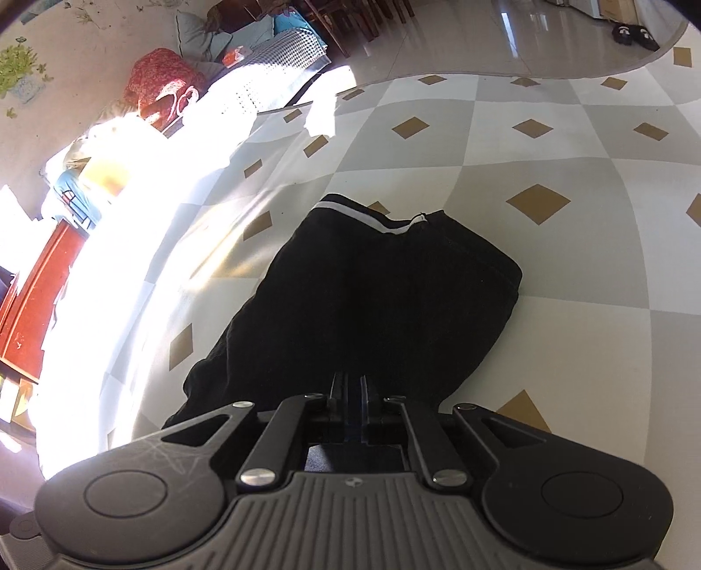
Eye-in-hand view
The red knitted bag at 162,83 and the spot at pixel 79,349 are 1154 mm apart.
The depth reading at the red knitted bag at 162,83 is 959 mm.
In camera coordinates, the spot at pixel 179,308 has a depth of 389 mm.
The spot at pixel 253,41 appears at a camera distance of 1366 mm.
